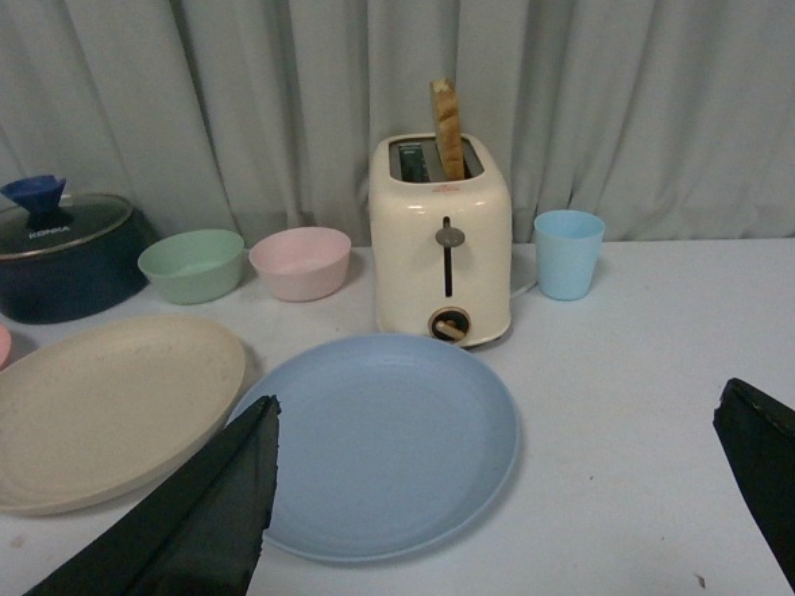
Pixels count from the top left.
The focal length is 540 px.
For alignment with the blue plate at (385, 441), the direction of travel is left.
The axial distance from the jaws to the blue plate at (385, 441) is 23 centimeters.
